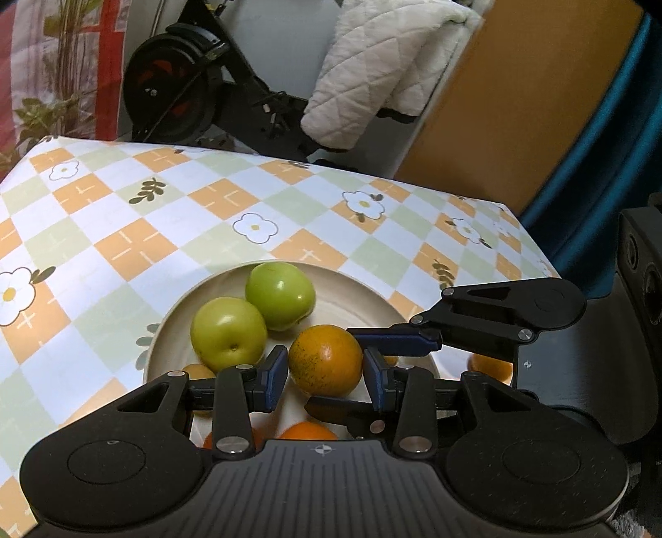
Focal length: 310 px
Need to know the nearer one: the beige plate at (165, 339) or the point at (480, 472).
It looks like the point at (480, 472) is nearer.
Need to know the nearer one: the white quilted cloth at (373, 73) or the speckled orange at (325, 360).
It looks like the speckled orange is nearer.
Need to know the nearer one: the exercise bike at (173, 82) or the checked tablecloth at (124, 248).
It looks like the checked tablecloth is nearer.
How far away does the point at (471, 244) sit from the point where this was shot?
It's roughly 43.2 cm from the lens.
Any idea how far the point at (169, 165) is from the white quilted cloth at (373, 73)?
The distance is about 55.9 cm.
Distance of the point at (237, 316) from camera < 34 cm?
Yes.
